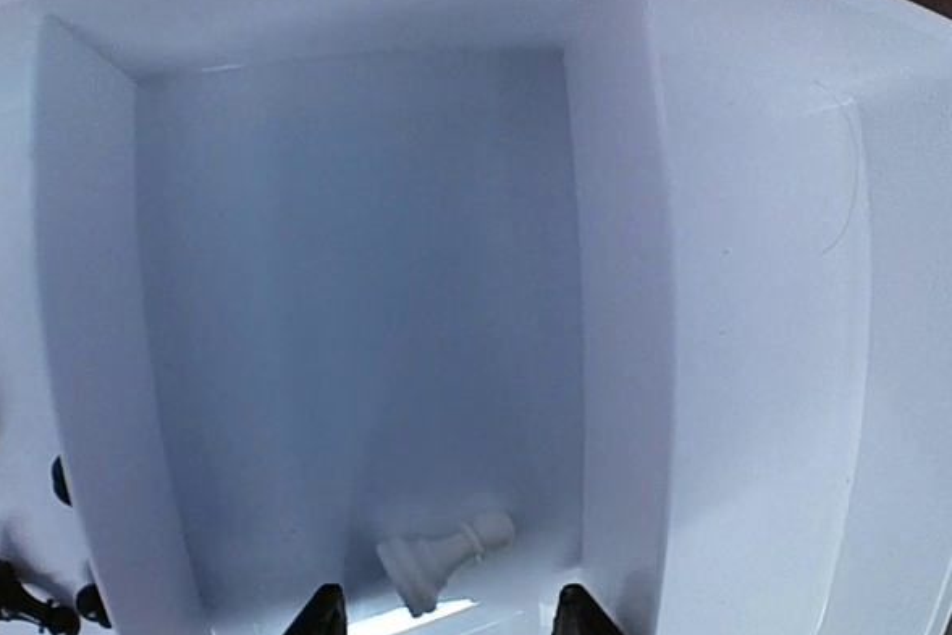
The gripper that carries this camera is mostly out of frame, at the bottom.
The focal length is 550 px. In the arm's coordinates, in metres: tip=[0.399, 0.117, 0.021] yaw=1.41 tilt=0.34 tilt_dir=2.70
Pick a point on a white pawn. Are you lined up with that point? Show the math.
White pawn: at (419, 566)
Going straight down, the gripper lands at: (448, 594)
Offset right in the image ~ -0.005 m
Offset up in the image ~ 0.007 m
Image right, in the arm's axes = (cos(yaw), sin(yaw)) = (cos(1.41), sin(1.41)) = (0.160, 0.987)
Image up, in the arm's axes = (-sin(yaw), cos(yaw)) = (-0.987, 0.160)
Move = offset right * image right + offset up * image up = -0.005 * (0.160, 0.987) + 0.007 * (-0.987, 0.160) = (-0.008, -0.004) m
Goal = tip + move = (0.399, 0.117) + (-0.008, -0.004) = (0.391, 0.113) m
Distance to move = sqrt((-0.008)**2 + (-0.004)**2) = 0.009 m
Lined up (within 0.02 m)? 0.009 < 0.02, so yes
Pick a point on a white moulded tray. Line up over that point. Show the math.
White moulded tray: at (349, 243)
Going straight down, the gripper lands at: (448, 594)
Offset right in the image ~ -0.015 m
Offset up in the image ~ 0.067 m
Image right, in the arm's axes = (cos(yaw), sin(yaw)) = (cos(1.41), sin(1.41)) = (0.160, 0.987)
Image up, in the arm's axes = (-sin(yaw), cos(yaw)) = (-0.987, 0.160)
Move = offset right * image right + offset up * image up = -0.015 * (0.160, 0.987) + 0.067 * (-0.987, 0.160) = (-0.069, -0.004) m
Goal = tip + move = (0.399, 0.117) + (-0.069, -0.004) = (0.330, 0.113) m
Distance to move = sqrt((-0.069)**2 + (-0.004)**2) = 0.069 m
Already lined up (within 0.02 m)? 0.069 >= 0.02, so no
